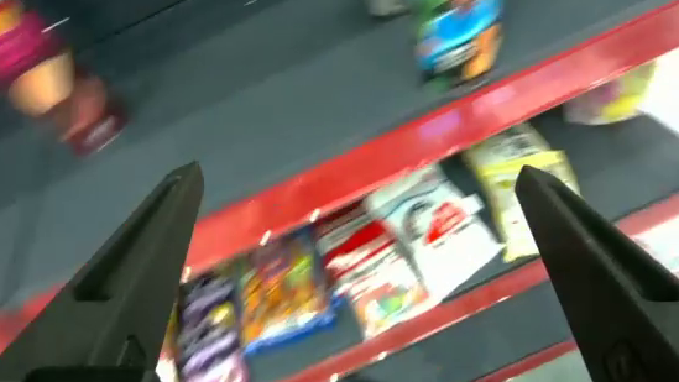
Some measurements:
**Tell me the distance from the viewpoint to point (484, 163). (Unit: mm) No need to be exact.**
732 millimetres

**Which is nearer to us in this shot, point (400, 354) or point (470, 47)?**
point (470, 47)

**Which object, point (82, 174) or point (443, 242), has more distance to the camera?**
point (443, 242)

**which one closer to camera, point (47, 114) or point (444, 240)?**
point (47, 114)

**How far apart are point (443, 242) and point (484, 163) in real space, point to point? (Unit: mm) No need to be exact.**
183 millimetres

